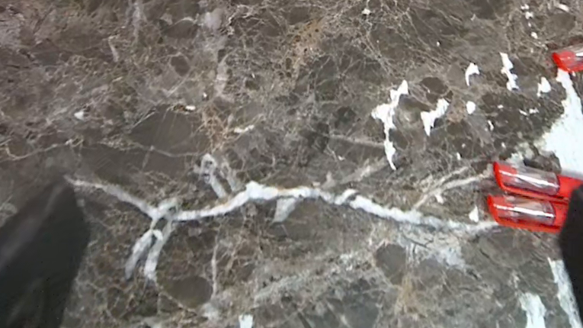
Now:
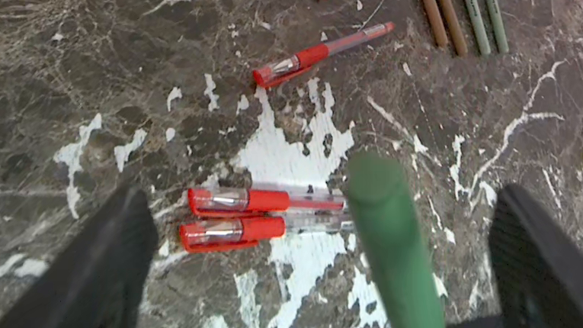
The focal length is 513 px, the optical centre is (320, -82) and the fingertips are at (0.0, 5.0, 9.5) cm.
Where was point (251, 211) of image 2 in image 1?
[562, 197]
